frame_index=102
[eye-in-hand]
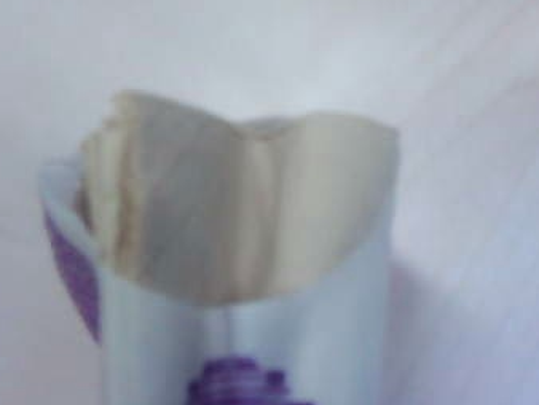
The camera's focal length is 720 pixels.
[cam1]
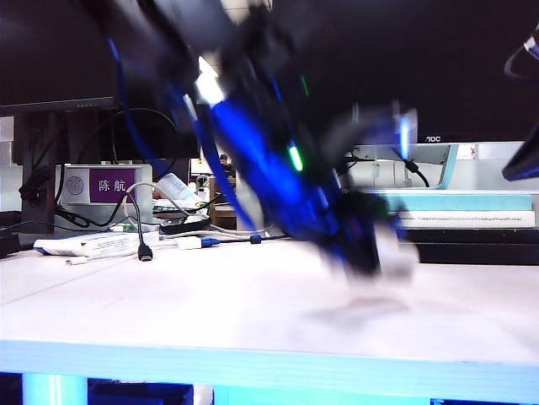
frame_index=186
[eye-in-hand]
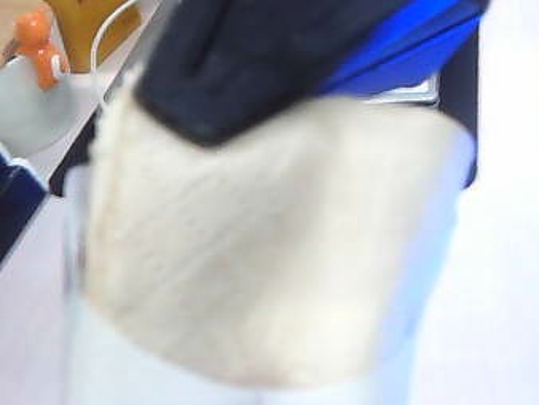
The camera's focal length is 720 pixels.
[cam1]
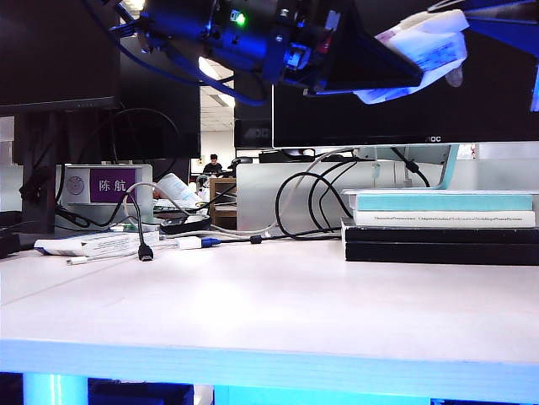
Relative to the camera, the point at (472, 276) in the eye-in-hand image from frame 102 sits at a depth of 138 mm.
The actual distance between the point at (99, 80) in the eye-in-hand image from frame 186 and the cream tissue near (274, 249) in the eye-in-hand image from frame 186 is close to 492 mm.
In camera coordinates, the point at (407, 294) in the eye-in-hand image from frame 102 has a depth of 140 mm.
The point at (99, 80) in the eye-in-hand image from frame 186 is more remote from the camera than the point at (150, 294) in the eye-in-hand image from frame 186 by 465 mm.
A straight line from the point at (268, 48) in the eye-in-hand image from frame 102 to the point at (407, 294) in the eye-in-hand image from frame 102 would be 62 mm long.
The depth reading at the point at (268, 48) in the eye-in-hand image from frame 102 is 161 mm.
